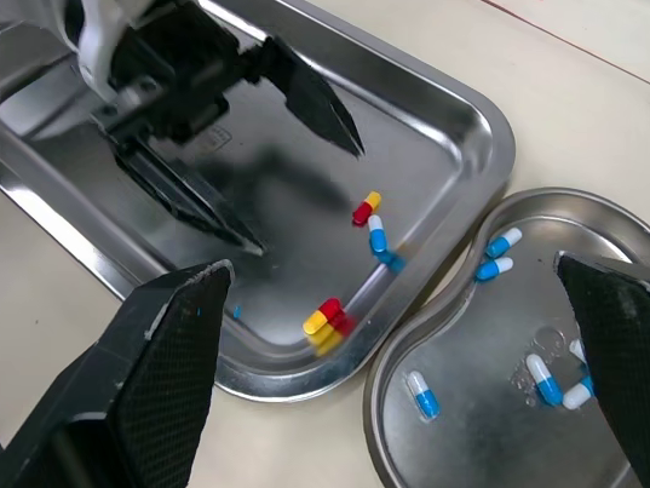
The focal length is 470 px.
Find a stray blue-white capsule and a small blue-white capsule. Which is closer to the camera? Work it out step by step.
Stray blue-white capsule: at (426, 400), depth ≈ 19.9 cm
Small blue-white capsule: at (499, 246), depth ≈ 23.7 cm
Comparison: 19.9 < 23.7
Closer: stray blue-white capsule
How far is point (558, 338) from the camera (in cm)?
22.1
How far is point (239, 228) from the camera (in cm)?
20.2
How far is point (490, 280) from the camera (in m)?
0.234
